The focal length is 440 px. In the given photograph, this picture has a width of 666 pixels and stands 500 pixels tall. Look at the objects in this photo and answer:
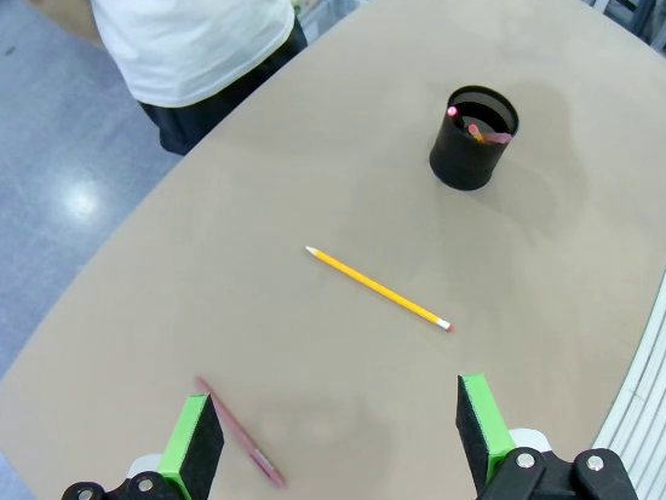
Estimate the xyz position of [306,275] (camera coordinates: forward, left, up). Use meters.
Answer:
(0.484, 0.029, -0.028)

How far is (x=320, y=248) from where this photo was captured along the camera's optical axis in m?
0.496

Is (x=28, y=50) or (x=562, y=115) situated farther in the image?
(x=28, y=50)

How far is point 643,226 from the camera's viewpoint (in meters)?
0.506

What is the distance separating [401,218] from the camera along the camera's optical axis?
50.9 cm

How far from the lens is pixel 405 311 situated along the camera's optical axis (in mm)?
467

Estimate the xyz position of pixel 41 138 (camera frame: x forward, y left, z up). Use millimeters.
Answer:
(1763, 1408, 560)

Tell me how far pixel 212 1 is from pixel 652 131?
0.723 metres

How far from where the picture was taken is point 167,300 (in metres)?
0.473

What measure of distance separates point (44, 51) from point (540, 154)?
2680 mm

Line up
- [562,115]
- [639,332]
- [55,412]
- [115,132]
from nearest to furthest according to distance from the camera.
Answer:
[55,412] < [639,332] < [562,115] < [115,132]

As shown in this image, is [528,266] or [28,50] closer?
[528,266]

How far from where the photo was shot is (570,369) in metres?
0.438

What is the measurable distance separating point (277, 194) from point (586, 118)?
0.474 m

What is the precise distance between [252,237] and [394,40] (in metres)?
0.381

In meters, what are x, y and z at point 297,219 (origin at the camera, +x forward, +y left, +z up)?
(0.509, 0.041, 0.035)

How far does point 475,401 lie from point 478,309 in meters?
0.369

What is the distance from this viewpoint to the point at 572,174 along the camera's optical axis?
534 mm

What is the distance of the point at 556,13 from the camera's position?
67.0 centimetres

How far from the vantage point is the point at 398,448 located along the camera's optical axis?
1.355ft

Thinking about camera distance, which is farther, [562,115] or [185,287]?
[562,115]

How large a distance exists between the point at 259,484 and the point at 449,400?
0.709ft

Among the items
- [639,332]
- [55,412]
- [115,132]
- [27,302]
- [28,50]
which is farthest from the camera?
[28,50]
